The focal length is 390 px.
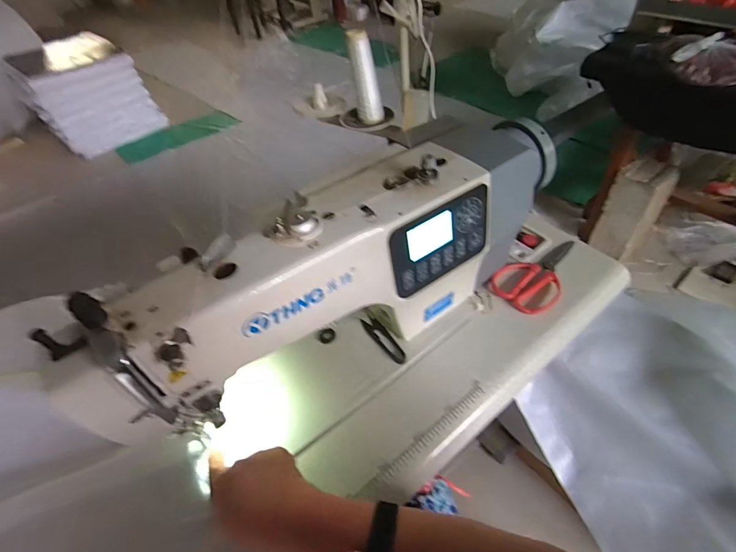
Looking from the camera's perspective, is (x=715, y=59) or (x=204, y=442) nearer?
(x=204, y=442)

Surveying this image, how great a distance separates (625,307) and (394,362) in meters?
0.529

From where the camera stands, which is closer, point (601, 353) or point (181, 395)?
point (181, 395)

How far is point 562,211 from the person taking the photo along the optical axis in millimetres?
1677

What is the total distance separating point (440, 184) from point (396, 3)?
415 millimetres

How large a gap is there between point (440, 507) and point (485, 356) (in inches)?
10.64

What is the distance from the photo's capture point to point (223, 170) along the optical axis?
95.66 inches

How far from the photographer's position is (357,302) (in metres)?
0.432

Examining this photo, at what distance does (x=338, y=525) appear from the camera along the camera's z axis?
0.355m

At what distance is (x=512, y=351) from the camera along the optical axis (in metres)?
0.537

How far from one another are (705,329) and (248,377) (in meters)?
0.845

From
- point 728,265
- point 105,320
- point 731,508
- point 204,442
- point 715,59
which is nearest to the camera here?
point 105,320

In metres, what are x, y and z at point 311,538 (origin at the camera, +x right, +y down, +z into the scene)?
(-0.049, 0.233, 0.359)

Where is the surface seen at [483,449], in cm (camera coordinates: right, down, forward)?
(32.8, 48.7, 108.9)

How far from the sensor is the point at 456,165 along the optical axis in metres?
0.445

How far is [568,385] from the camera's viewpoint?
72.7 centimetres

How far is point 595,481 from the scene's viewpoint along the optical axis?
658 mm

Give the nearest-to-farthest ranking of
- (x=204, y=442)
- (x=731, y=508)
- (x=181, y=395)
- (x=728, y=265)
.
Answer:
(x=181, y=395)
(x=204, y=442)
(x=731, y=508)
(x=728, y=265)

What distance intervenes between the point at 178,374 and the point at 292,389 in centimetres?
20.5

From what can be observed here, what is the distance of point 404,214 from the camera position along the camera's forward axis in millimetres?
405

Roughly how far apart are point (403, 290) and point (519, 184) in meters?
0.264

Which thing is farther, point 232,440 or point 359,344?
point 359,344

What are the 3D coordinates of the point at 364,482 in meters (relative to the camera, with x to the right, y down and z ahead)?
(-0.003, 0.228, 0.440)
